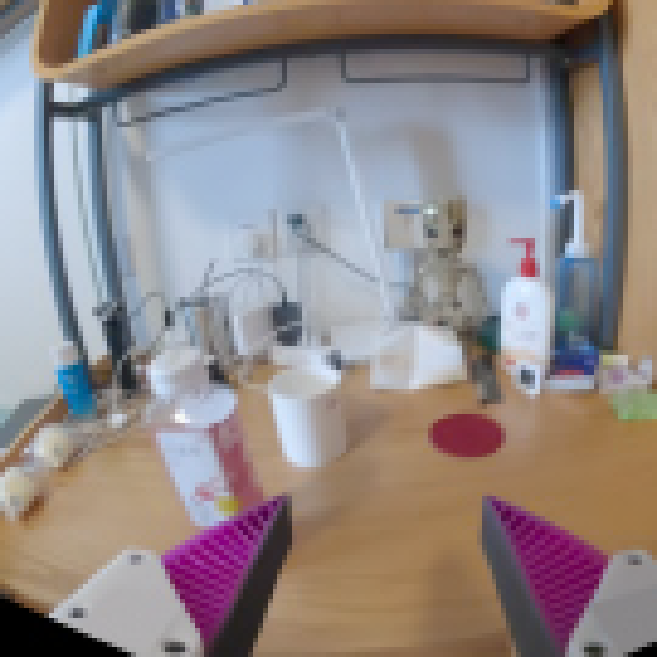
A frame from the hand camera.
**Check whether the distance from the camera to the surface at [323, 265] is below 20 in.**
No

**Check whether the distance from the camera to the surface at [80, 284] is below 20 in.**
No

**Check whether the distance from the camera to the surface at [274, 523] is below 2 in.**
No

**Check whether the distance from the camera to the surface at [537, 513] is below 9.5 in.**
No

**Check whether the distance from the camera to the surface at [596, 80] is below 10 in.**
No

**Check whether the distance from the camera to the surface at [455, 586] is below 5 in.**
No

